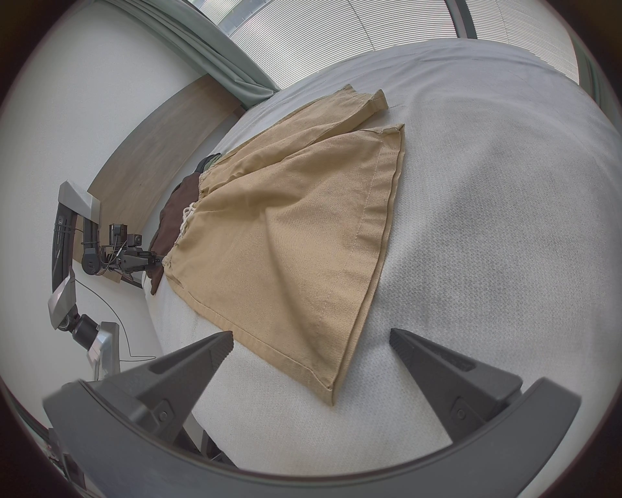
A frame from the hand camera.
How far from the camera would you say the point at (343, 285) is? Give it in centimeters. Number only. 10.5
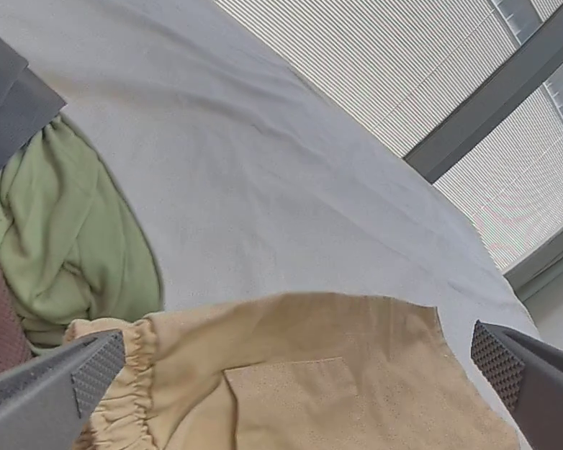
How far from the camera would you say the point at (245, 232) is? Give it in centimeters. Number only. 34.3
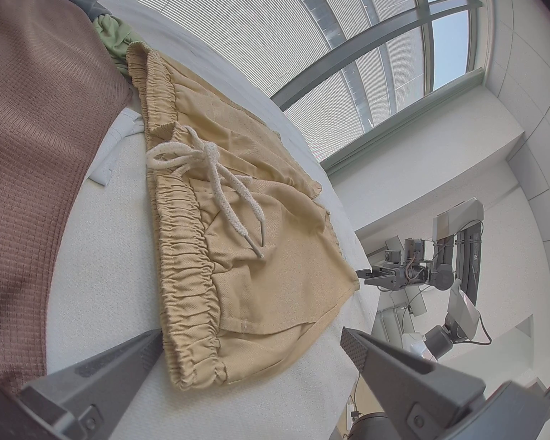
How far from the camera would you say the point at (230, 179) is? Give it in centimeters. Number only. 14.0
